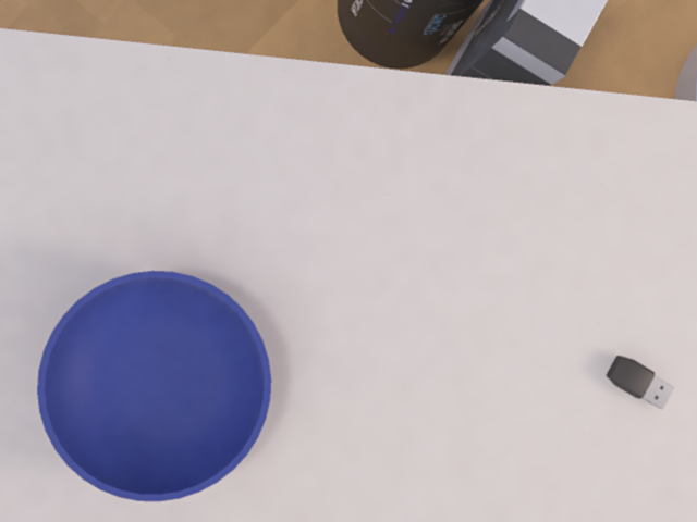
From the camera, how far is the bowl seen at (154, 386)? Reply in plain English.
The camera sees the bowl seen at (154, 386) at a depth of 335 mm.

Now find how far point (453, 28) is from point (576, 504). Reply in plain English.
distance from point (576, 504) to point (453, 28) is roughly 290 mm

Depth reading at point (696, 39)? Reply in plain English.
The camera is separated from point (696, 39) by 585 mm.

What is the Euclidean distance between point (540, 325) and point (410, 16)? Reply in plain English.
The straight-line distance between point (540, 325) and point (410, 16) is 202 mm.

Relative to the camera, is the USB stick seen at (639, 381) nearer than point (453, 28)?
yes

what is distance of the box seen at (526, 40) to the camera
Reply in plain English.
The camera depth at the box seen at (526, 40) is 381 mm.

